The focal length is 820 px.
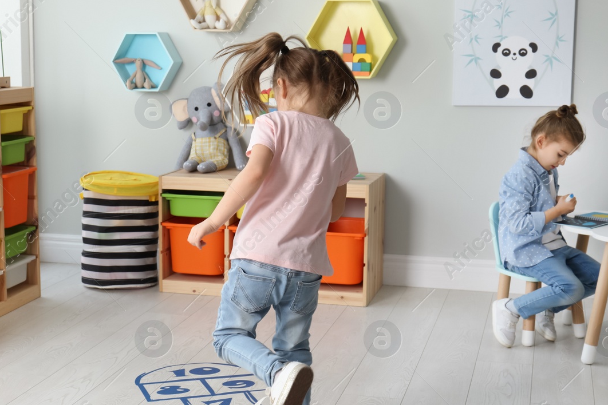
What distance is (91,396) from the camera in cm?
245

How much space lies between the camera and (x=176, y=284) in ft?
12.2

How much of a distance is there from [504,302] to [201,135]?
163 cm

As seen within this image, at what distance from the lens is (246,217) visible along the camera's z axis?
74.5 inches

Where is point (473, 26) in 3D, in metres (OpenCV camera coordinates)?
(0.74, -0.77, 3.65)

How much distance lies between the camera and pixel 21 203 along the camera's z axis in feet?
11.6

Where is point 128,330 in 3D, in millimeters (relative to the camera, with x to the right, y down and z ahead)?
(-678, 497, 3125)

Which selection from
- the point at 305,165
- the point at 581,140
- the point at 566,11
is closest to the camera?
the point at 305,165

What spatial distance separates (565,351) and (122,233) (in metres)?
1.96

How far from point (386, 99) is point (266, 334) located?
4.23 feet

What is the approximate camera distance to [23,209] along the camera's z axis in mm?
3556

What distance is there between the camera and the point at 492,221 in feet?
10.3

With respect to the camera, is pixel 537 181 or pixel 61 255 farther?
pixel 61 255

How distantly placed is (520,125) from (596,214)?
71 centimetres

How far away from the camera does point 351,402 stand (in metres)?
2.45

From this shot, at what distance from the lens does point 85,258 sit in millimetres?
3725

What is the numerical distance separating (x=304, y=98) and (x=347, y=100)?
0.41 ft

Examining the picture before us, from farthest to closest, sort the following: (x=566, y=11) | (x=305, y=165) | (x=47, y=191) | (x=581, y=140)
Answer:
(x=47, y=191) → (x=566, y=11) → (x=581, y=140) → (x=305, y=165)

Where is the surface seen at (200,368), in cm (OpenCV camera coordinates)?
(-35, 56, 271)

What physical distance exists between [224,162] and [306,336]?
2.00 meters

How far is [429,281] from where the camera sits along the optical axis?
3872mm

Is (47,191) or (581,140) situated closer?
(581,140)

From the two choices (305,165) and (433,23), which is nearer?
(305,165)
